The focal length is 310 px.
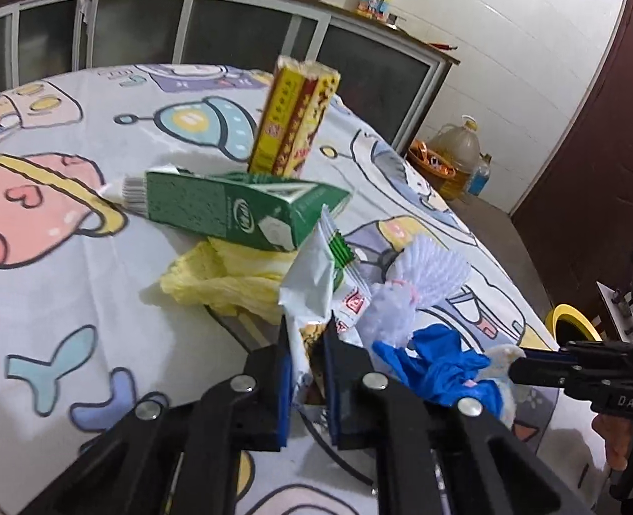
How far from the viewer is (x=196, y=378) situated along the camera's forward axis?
0.140 metres

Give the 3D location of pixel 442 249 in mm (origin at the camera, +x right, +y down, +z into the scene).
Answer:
(107, -6, 246)

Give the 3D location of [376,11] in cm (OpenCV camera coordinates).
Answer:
(31.7, -123.6, 116.3)

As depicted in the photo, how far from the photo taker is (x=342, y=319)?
130mm

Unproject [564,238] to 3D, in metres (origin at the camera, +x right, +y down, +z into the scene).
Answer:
(1.497, -0.100, 1.399)

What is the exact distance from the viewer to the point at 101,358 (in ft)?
0.408

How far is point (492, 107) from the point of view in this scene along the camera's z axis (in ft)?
4.898

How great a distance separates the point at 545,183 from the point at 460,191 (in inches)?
28.01

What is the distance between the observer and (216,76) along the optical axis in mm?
430

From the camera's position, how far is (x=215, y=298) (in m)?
0.161

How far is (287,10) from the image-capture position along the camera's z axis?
0.872 meters

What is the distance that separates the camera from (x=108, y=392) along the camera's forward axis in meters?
0.115

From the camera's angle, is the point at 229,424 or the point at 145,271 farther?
the point at 145,271

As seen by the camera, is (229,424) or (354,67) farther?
(354,67)

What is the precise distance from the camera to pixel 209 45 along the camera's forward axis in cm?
99.1

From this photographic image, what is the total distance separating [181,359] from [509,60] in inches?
80.65

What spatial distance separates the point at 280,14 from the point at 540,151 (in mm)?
1842

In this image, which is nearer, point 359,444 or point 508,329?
point 359,444

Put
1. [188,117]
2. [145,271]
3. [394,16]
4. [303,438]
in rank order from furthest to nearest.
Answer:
[394,16]
[188,117]
[145,271]
[303,438]

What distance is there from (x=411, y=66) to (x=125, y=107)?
3.584 feet

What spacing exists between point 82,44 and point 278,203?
5.685 ft

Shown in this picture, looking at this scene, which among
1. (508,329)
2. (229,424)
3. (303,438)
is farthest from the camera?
(508,329)

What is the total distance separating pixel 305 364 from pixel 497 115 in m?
2.036
